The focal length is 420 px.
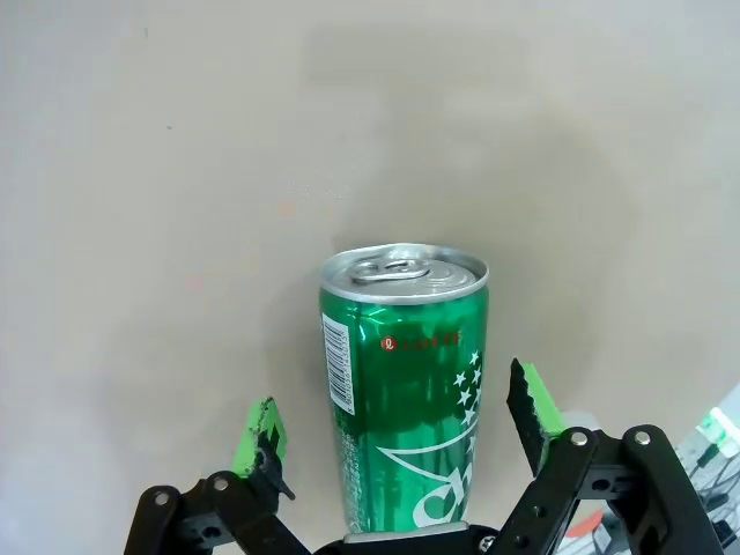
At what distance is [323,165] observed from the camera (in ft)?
0.452

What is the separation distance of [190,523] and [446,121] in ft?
0.468

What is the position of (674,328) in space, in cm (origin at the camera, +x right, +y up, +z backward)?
(14.7, -2.1, -16.5)

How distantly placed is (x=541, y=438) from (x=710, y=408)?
0.598 ft

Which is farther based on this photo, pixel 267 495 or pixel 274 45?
pixel 274 45

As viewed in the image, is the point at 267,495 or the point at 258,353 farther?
the point at 258,353

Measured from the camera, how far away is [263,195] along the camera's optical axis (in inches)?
5.52

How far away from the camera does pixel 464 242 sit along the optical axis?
0.485 ft

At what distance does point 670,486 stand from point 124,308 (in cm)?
19.1

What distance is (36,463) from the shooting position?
0.598 feet

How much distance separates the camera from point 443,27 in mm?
123

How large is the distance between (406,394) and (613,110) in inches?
5.12

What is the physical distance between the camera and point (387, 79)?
0.129 meters

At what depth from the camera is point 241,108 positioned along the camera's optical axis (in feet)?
0.426

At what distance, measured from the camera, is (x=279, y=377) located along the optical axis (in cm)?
16.4

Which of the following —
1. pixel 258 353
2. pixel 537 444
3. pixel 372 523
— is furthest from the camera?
pixel 258 353

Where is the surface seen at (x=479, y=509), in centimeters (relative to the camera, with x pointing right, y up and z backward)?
(5.8, -11.9, -19.6)

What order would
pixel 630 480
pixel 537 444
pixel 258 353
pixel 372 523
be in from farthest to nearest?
pixel 258 353 → pixel 372 523 → pixel 537 444 → pixel 630 480

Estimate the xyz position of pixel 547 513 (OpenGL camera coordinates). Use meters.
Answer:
(0.036, -0.047, -0.071)

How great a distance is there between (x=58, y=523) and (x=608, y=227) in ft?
1.233

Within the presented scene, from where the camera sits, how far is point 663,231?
0.149 metres

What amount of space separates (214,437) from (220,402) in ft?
0.069
